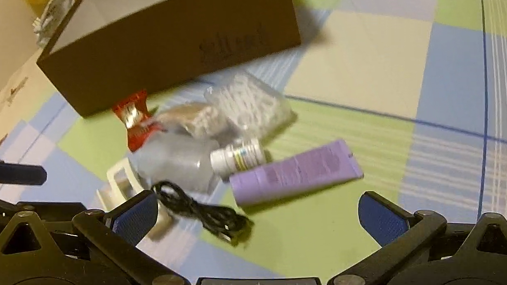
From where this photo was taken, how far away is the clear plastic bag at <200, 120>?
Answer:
around 11.7 inches
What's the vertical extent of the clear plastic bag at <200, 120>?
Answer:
around 1.5 inches
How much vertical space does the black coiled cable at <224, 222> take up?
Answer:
around 0.8 inches
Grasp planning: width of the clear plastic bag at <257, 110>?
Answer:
around 2.1 inches
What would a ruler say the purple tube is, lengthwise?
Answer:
around 4.4 inches
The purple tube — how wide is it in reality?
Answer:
around 1.2 inches
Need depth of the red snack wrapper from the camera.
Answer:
around 13.4 inches
